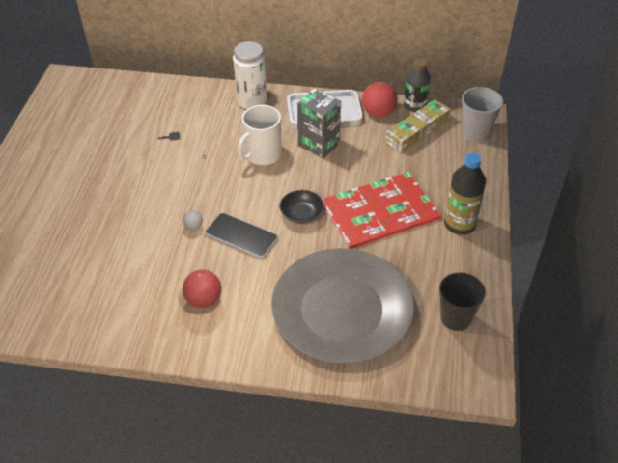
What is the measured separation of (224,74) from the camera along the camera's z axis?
228.7 centimetres

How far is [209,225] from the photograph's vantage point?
1648mm

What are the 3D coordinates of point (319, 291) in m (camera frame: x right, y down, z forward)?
(0.020, 0.116, 1.525)

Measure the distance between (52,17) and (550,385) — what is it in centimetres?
290.3

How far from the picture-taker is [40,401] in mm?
2382

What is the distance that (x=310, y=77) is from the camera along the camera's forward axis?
88.56 inches

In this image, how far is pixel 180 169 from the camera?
1761mm

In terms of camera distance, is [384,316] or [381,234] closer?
[384,316]

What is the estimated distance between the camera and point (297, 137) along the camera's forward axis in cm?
179.1

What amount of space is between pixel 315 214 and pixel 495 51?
787 mm

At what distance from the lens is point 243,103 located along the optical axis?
188.3 cm

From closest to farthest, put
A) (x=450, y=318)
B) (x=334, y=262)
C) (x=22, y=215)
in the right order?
(x=450, y=318) < (x=334, y=262) < (x=22, y=215)

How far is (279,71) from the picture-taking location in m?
2.250

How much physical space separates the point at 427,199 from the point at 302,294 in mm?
363

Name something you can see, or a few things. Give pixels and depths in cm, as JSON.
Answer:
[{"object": "ball", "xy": [193, 220], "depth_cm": 161.1}, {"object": "box", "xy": [417, 126], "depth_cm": 179.7}]

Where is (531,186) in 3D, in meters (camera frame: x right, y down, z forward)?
(0.839, -0.169, 2.985)

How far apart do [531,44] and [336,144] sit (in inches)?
83.84

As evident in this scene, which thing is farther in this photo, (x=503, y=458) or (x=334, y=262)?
(x=503, y=458)
